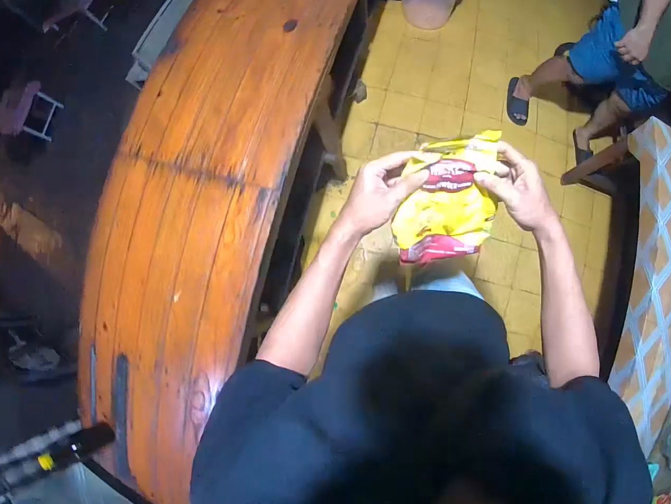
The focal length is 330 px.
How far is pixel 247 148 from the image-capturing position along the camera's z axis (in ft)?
2.274

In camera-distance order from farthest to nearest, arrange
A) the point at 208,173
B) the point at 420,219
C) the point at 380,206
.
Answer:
the point at 208,173, the point at 420,219, the point at 380,206

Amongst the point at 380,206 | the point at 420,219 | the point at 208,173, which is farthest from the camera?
the point at 208,173

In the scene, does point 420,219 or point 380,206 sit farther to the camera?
point 420,219

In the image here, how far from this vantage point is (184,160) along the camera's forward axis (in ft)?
2.337

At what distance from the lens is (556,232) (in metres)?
0.331

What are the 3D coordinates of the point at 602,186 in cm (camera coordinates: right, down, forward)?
(129.6, -31.0, 116.0)

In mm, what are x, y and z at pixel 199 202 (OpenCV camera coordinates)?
(-315, -111, 698)

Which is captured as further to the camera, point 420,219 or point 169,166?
point 169,166

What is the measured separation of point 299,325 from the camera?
40.5 cm

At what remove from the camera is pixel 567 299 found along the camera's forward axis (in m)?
0.331

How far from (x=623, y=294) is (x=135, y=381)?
1.763m

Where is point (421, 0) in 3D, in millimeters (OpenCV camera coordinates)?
(461, -1416, 1379)

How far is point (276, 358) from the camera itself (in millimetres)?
397

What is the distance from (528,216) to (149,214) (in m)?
0.796

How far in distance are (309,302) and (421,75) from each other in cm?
148.9

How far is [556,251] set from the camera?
0.334 metres

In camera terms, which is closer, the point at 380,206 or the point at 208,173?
the point at 380,206

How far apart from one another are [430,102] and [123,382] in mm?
1685

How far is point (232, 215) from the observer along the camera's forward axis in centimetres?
69.0

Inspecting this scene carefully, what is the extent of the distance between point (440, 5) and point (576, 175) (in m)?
1.196

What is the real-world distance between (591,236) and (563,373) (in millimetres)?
1365

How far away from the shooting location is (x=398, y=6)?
55.57 inches
